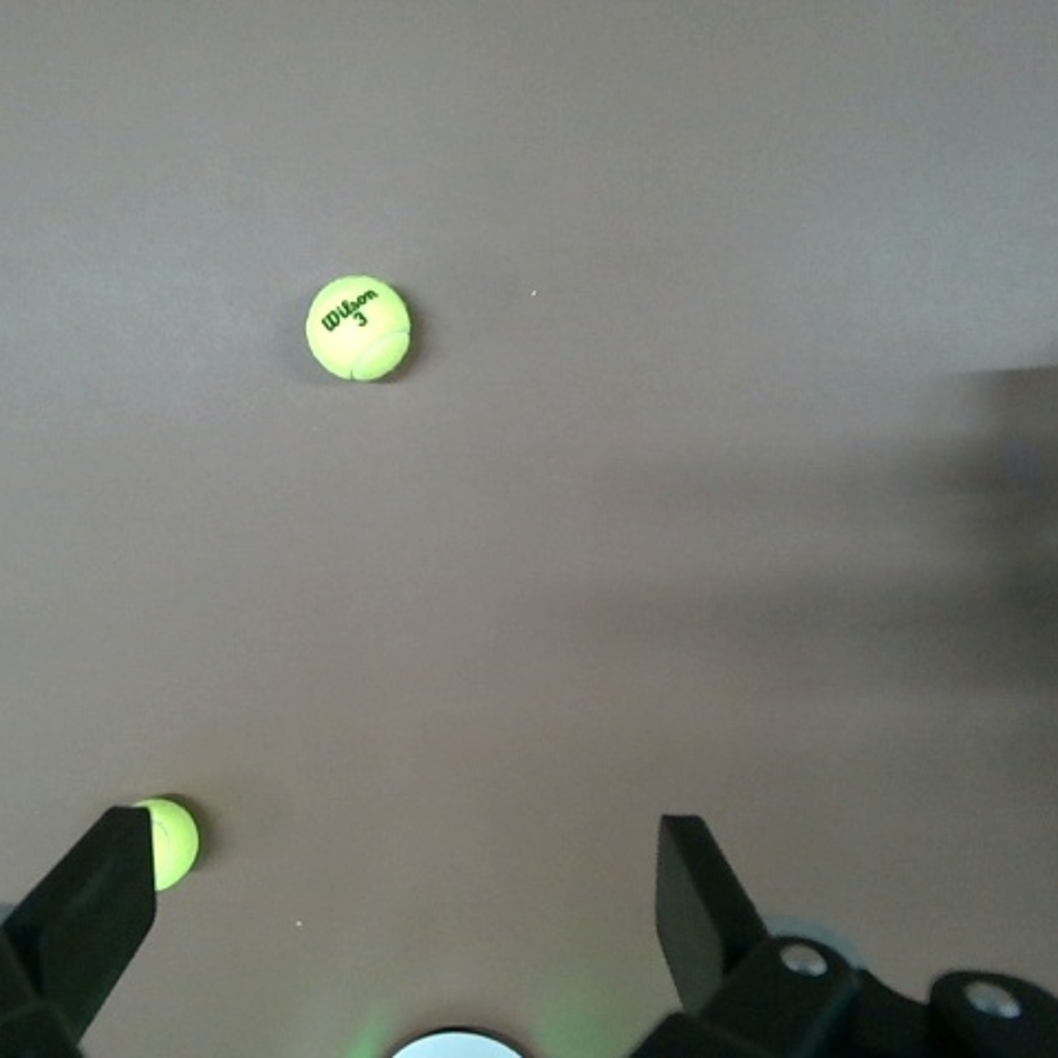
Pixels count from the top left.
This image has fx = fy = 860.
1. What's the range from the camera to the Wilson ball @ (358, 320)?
55.1 centimetres.
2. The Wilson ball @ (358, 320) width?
6.6 centimetres.
